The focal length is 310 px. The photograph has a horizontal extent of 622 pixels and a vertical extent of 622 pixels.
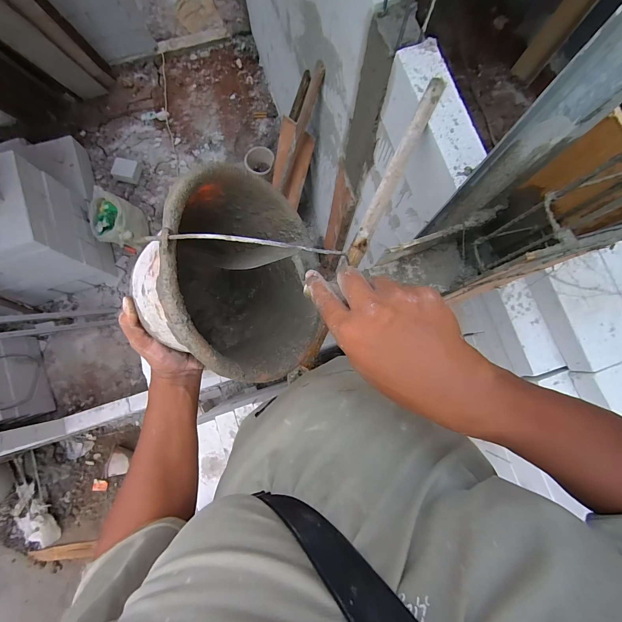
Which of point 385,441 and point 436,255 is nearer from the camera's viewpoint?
point 385,441

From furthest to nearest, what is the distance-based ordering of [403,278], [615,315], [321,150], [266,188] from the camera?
1. [321,150]
2. [615,315]
3. [403,278]
4. [266,188]

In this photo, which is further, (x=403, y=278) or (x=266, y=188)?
(x=403, y=278)

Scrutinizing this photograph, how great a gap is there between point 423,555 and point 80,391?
9.335 ft

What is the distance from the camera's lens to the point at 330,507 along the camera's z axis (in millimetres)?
242

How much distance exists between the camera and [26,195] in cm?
177.5

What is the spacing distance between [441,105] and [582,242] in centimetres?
48.2

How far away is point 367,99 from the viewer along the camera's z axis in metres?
0.983

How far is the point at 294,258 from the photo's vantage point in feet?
1.111

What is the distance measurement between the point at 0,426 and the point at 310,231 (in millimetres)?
2486

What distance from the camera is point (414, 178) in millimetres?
868

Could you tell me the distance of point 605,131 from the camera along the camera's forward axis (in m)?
0.486

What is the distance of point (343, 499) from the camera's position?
9.72 inches

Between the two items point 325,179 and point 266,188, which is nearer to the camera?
point 266,188

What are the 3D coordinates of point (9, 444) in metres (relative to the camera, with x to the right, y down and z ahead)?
(-1.512, 0.671, 1.548)

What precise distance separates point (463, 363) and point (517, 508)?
10.7 centimetres

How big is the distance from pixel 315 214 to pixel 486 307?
1.552m

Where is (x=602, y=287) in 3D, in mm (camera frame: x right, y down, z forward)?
(950, -75, 1008)

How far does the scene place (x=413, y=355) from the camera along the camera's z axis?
242mm

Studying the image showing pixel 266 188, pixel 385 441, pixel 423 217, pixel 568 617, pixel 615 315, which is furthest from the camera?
pixel 615 315

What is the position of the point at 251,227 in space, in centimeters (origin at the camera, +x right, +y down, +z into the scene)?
(-8.6, -12.0, 44.5)

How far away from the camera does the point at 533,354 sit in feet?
3.486

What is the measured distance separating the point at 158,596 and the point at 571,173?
784mm
